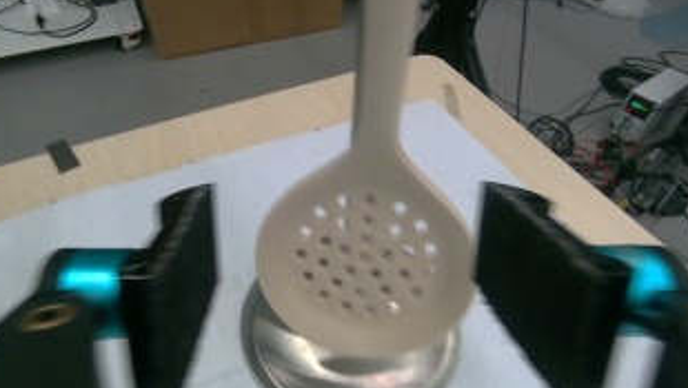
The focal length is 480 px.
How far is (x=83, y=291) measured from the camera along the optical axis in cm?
6.7

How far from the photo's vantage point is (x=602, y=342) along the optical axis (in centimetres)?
7.5

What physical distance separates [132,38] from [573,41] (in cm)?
173.3

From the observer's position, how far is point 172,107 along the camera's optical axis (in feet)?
5.127

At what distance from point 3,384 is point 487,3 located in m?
2.445

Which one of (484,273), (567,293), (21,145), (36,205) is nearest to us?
(567,293)

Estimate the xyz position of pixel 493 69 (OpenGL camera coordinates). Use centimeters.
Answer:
(54.7, 45.8, -184.5)

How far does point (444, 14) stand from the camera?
4.316 feet

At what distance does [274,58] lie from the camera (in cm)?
180.2

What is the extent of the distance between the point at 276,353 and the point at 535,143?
1.130ft

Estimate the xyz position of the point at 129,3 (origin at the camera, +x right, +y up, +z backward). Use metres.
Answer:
(-0.854, 0.762, -1.853)

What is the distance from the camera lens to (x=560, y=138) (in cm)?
151.6

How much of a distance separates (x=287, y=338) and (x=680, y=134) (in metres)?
1.525

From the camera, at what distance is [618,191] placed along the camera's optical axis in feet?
4.488

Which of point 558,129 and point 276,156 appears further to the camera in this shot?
point 558,129

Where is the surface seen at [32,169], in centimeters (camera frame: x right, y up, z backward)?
(-30.6, 2.4, -44.5)

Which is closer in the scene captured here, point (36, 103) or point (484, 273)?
point (484, 273)

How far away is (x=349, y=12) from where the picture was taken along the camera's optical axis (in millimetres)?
2102

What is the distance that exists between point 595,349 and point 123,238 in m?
0.366

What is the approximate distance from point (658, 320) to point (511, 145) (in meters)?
0.456

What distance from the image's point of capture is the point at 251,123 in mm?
508

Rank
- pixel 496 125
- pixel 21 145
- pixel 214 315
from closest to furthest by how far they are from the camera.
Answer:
pixel 214 315 → pixel 496 125 → pixel 21 145
